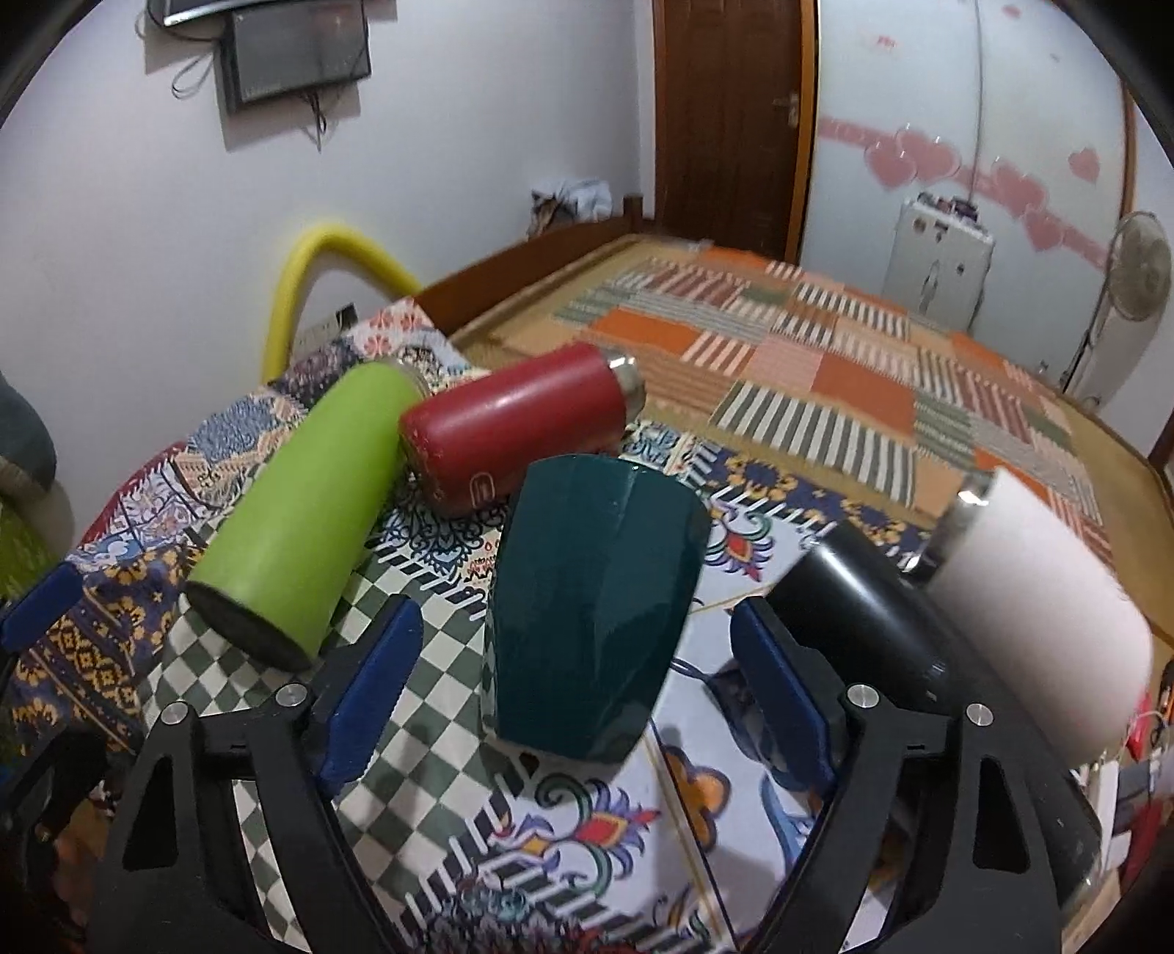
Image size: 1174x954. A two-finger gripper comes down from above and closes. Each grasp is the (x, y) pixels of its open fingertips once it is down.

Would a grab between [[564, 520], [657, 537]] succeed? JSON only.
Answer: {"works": false, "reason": "too_narrow"}

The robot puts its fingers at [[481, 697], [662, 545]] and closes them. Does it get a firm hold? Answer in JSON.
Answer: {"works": false, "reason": "finger_hits_object"}

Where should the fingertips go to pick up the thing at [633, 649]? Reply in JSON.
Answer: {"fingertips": [[494, 513], [688, 648]]}

